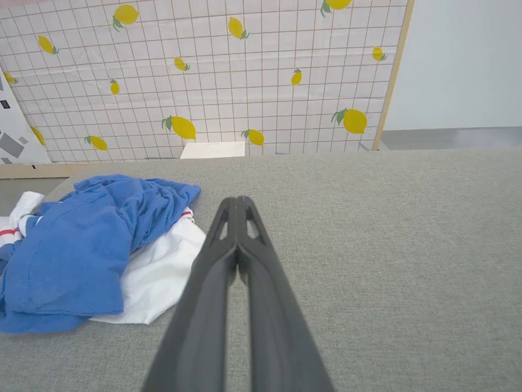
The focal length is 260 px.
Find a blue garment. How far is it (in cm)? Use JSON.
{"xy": [60, 287], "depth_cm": 20.7}
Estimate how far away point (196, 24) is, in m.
0.747
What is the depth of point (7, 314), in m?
0.209
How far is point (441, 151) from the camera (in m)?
0.429
